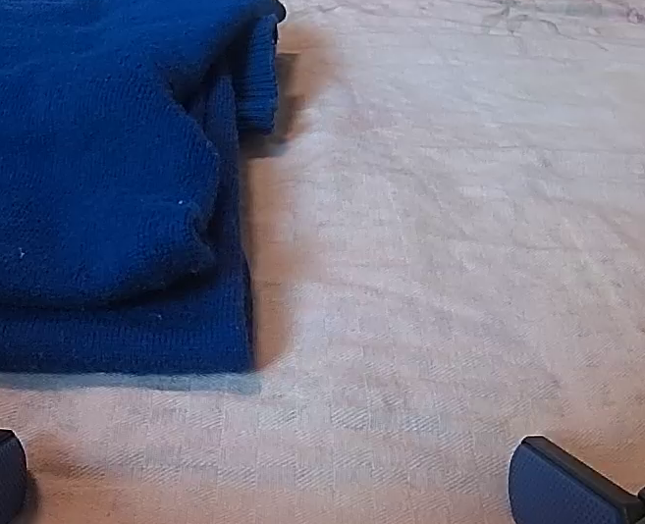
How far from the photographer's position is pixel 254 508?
0.138 metres

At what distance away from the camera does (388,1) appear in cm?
43.0

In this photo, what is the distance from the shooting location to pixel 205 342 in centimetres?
16.5

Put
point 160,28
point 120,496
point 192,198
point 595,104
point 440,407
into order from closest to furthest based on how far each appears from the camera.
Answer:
point 120,496
point 440,407
point 192,198
point 160,28
point 595,104

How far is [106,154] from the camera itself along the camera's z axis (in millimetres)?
194

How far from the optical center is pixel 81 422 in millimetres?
153

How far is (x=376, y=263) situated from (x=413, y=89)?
13.3cm

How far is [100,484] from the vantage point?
0.459 ft

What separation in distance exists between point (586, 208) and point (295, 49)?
0.172 metres

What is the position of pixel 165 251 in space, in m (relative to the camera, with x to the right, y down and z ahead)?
(-0.036, -0.002, 0.165)

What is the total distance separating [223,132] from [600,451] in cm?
14.4

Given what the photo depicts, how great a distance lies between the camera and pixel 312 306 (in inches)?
7.41

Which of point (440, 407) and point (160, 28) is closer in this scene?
point (440, 407)

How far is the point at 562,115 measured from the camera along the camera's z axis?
30.2cm

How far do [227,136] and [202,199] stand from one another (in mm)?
44

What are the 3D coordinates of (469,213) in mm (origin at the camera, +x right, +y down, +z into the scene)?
(47, -15, 229)

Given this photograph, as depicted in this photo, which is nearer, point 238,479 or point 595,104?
point 238,479

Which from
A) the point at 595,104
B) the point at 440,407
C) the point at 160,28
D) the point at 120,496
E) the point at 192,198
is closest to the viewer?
the point at 120,496

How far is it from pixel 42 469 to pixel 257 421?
0.157ft

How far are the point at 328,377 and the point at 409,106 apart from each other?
161mm

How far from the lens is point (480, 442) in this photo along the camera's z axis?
0.154 m

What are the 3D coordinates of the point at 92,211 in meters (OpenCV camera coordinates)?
(-0.058, -0.013, 0.179)

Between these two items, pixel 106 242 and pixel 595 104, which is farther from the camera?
pixel 595 104
